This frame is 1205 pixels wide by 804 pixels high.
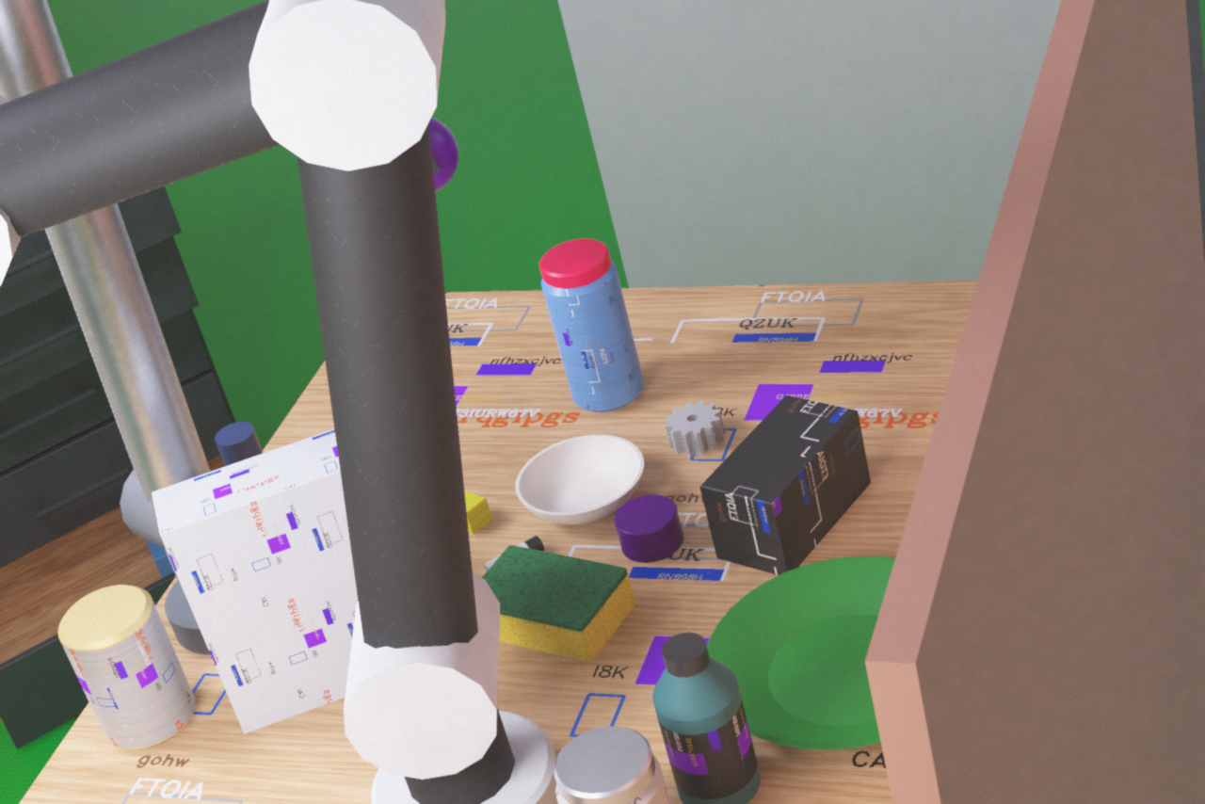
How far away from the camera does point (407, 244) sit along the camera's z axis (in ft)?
3.986

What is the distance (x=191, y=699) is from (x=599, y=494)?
373 millimetres

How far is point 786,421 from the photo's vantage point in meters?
1.680

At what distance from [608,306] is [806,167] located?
67.01 inches

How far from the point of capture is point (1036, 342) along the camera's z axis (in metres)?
1.071

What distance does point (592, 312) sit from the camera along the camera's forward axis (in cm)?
181.8

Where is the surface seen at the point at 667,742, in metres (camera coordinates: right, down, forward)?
(0.044, 0.229, 1.426)

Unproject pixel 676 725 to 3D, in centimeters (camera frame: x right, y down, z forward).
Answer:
(4.9, 21.4, 140.5)

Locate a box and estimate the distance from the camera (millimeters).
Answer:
(786,485), 1611 millimeters

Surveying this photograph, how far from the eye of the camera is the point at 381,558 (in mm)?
1335

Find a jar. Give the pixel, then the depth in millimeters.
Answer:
(591,325), 1824 millimeters

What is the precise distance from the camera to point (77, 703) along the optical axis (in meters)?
3.084

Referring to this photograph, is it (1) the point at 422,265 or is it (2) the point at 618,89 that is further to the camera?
(2) the point at 618,89

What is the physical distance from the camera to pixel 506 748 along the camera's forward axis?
1464 mm

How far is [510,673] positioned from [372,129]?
588mm

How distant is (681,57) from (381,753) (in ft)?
7.150

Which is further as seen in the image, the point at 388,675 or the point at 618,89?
the point at 618,89

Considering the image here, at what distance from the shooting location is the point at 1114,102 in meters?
1.336

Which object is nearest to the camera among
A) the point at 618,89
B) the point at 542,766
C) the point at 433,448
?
the point at 433,448
